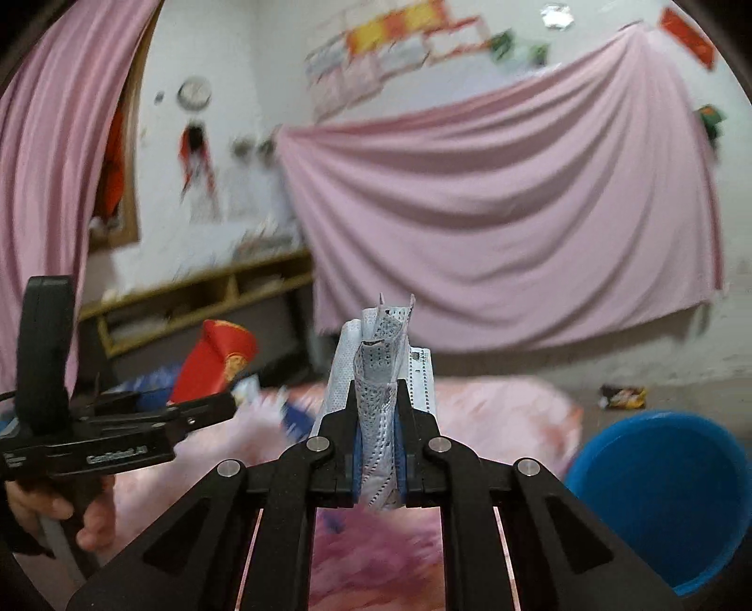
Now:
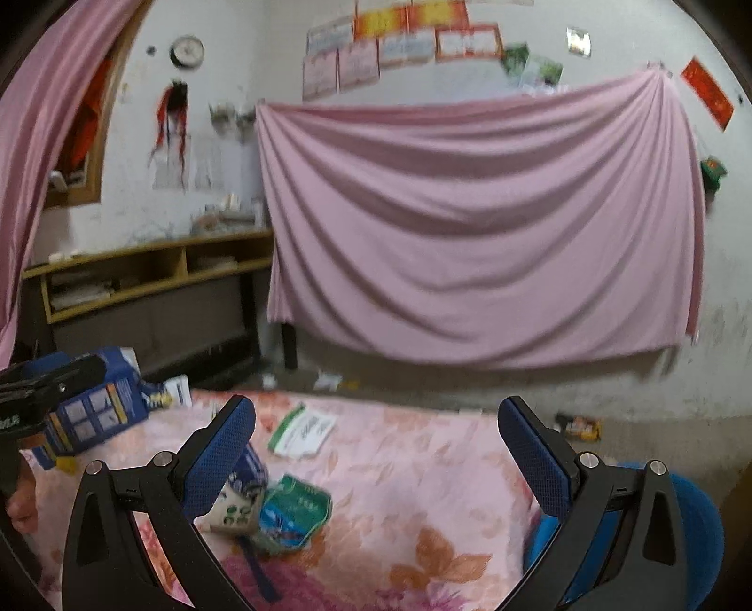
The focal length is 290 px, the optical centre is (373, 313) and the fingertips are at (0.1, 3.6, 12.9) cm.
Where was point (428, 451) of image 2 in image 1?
[464, 411]
